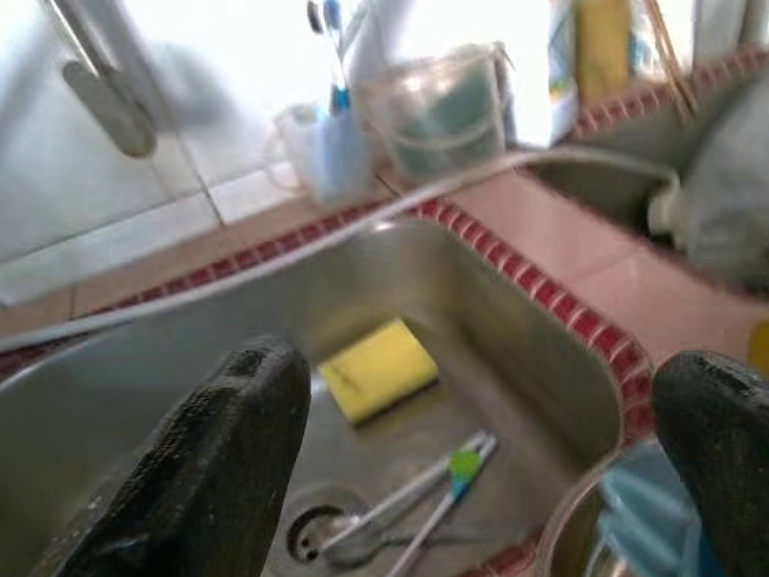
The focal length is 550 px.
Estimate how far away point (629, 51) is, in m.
0.575
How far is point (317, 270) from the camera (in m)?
0.462
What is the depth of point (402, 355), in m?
0.504
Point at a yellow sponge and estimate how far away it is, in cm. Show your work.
Location: (381, 369)
Edges: (335, 396), (421, 345)
Apparent size = √((421 − 335)² + (396 − 345)²) = 100 px
Real size ≈ 9.0 cm
Distance = focal length × real size / apparent size = 550 × 9.0 / 100 = 49.5 cm
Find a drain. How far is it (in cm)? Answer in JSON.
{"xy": [309, 517], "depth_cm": 43.4}
